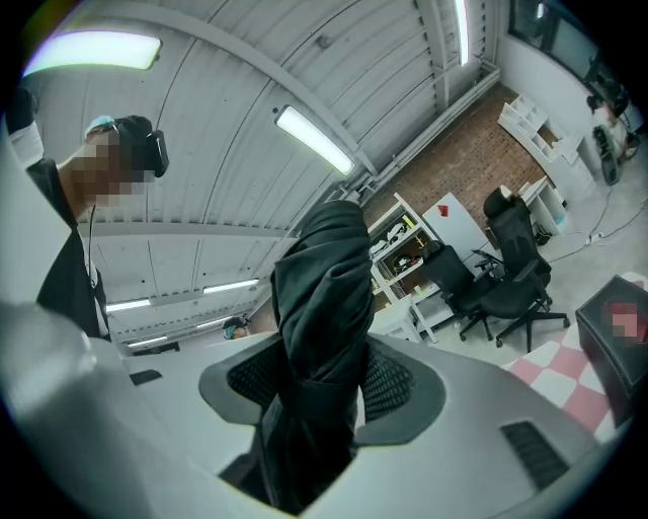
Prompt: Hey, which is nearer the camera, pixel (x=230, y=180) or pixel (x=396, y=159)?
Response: pixel (x=230, y=180)

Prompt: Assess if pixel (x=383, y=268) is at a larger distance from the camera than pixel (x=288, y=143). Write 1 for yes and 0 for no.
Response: 1

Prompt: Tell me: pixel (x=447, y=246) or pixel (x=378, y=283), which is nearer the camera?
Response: pixel (x=447, y=246)

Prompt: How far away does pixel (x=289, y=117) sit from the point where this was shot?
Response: 97 cm

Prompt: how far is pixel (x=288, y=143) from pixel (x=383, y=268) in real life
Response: 246 cm

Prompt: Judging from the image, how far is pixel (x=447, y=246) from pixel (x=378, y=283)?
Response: 116 cm

